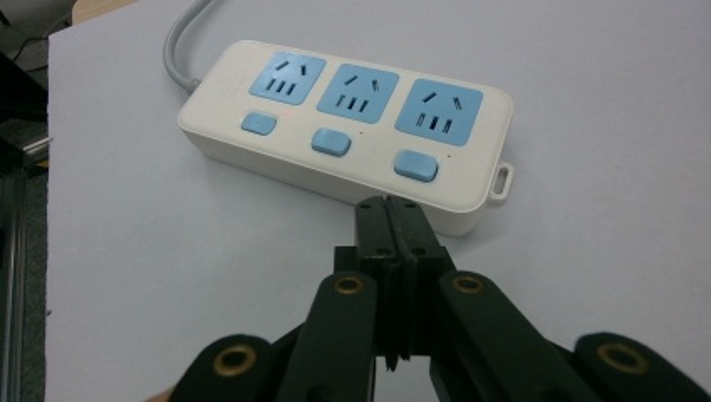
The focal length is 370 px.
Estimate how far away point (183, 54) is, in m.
0.267
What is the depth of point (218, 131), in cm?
18.8
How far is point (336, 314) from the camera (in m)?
0.064
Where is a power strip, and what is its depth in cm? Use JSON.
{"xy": [349, 139], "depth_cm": 17.1}
